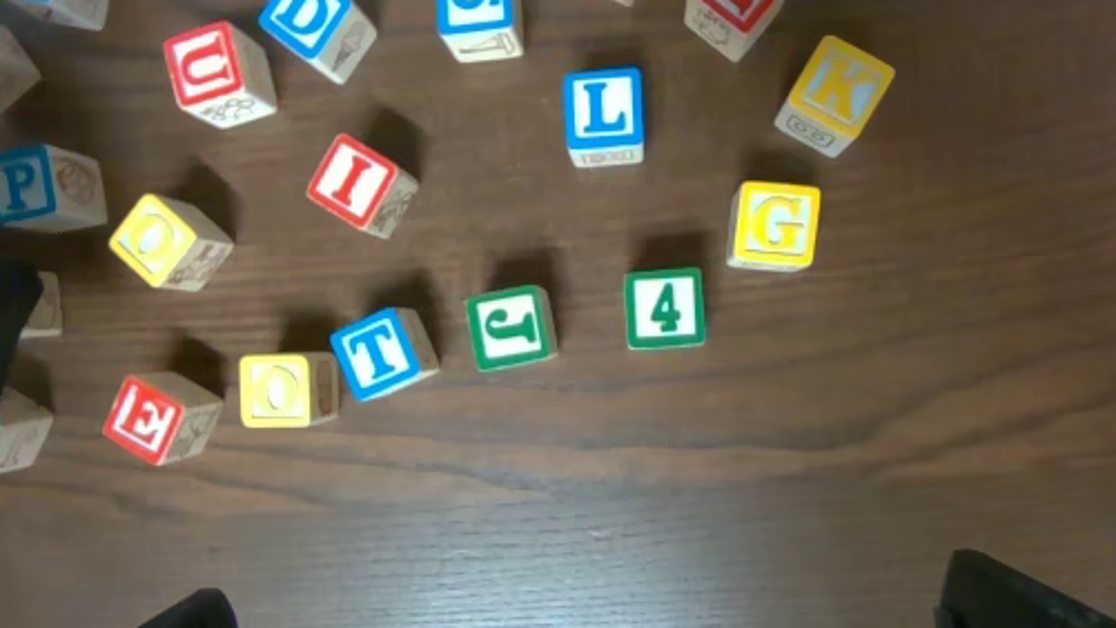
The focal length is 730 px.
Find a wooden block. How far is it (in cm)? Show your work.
Position in the image: (161, 424)
Endpoints: (119, 394), (207, 443)
Span in pixels = √((207 − 119)² + (443 − 394)²) = 101 px
Physical span ≈ 4.2 cm
Depth = focal length × physical span / span in pixels = 730 × 4.2 / 101 = 30.4 cm
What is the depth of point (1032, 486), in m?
0.300
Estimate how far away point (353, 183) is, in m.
0.293
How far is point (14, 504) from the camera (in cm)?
34.7
